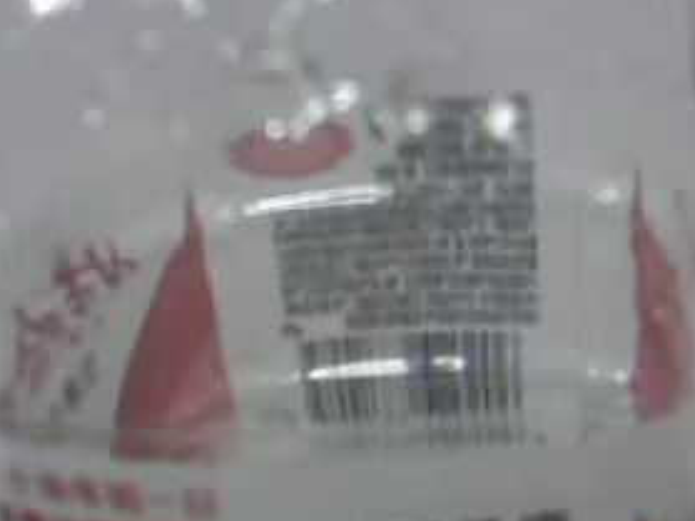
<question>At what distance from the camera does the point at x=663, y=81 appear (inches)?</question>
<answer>13.4 inches.</answer>
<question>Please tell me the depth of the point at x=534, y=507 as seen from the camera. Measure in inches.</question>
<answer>2.9 inches.</answer>
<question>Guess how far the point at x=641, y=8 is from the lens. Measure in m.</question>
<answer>0.335 meters.</answer>
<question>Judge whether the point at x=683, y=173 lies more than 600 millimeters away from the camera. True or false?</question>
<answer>False.</answer>
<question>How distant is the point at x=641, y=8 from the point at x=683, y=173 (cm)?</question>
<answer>4.8 centimeters.</answer>
